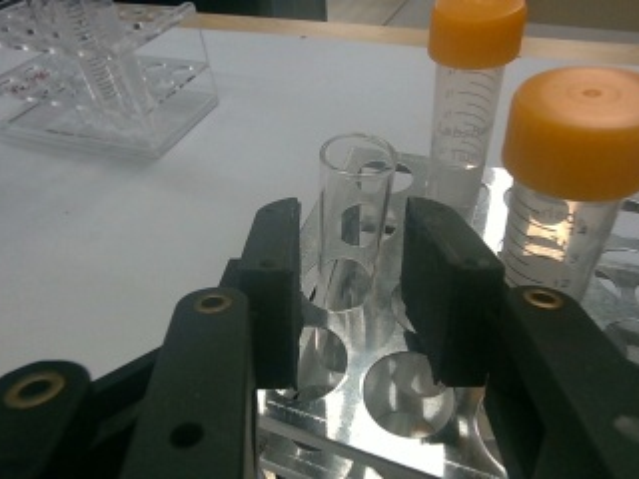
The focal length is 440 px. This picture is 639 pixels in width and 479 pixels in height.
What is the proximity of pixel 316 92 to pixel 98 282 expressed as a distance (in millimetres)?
217

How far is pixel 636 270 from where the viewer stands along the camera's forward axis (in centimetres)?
10.8

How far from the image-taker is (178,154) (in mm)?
295

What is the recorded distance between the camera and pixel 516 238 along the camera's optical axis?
0.076 meters

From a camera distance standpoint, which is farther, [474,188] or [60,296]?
[60,296]

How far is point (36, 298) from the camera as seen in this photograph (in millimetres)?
212

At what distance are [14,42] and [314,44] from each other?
0.243 m

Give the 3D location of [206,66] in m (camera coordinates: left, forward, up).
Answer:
(0.083, 0.319, 0.127)

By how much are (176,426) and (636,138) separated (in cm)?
6.5

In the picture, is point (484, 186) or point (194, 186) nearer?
point (484, 186)

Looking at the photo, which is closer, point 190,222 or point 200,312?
point 200,312

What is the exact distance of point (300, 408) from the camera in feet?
0.268

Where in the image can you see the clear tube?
[356, 214]

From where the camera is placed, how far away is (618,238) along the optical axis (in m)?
0.115

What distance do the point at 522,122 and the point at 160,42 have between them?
0.462 meters

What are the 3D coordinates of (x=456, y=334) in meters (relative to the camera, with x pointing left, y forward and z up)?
(-0.025, 0.078, -0.017)

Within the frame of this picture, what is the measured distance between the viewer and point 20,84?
0.309 metres

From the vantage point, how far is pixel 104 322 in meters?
0.200
